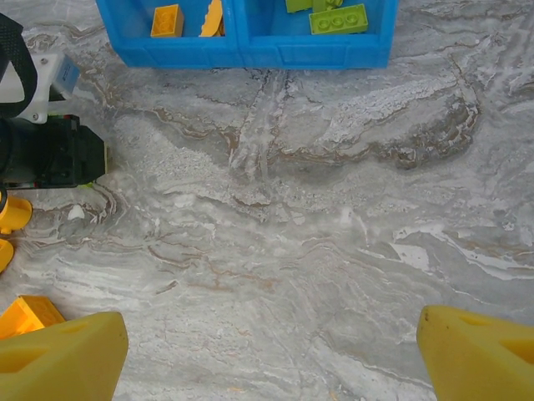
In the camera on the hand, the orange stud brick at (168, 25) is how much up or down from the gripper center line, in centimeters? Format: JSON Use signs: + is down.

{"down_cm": -9.8}

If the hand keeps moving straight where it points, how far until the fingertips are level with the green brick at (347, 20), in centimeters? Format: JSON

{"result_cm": 35.7}

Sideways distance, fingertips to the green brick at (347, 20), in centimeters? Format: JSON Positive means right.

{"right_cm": 9.2}

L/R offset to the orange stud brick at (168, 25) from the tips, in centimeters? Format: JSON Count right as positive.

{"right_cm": -12.6}

